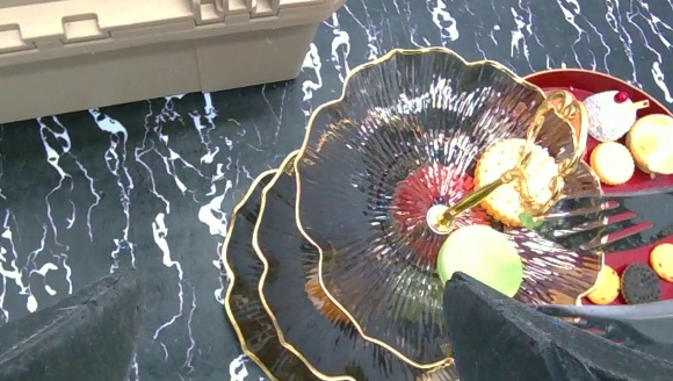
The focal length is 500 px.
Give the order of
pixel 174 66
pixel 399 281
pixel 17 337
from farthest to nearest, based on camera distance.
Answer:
1. pixel 174 66
2. pixel 399 281
3. pixel 17 337

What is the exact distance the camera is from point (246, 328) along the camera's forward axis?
17.61 inches

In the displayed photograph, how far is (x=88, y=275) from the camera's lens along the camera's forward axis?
17.77 inches

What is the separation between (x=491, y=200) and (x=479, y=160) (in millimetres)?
23

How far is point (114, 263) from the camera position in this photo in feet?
1.506

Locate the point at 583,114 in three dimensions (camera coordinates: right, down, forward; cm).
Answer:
(27.2, -8.3, 57.9)

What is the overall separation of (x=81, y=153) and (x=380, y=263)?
367 millimetres

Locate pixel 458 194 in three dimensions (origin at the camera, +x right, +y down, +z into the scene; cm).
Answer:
(6.6, 0.3, 27.9)

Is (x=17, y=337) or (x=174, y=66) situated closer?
(x=17, y=337)

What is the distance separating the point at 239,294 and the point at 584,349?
15.38 inches

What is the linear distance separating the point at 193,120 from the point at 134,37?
0.170m

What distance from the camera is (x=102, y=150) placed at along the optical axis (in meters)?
0.484

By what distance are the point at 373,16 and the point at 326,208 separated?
403 mm

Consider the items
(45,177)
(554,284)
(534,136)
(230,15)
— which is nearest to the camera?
(554,284)

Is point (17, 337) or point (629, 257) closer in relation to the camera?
point (17, 337)

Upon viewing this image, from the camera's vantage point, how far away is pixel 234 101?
52.5 cm

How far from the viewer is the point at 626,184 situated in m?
0.582

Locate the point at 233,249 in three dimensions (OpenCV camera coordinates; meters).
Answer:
(-0.097, 0.055, 0.465)

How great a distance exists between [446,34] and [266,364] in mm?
415

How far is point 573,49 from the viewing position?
2.049 ft

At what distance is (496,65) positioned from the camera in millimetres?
290

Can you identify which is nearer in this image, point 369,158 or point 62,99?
point 369,158

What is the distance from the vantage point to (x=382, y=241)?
9.77 inches
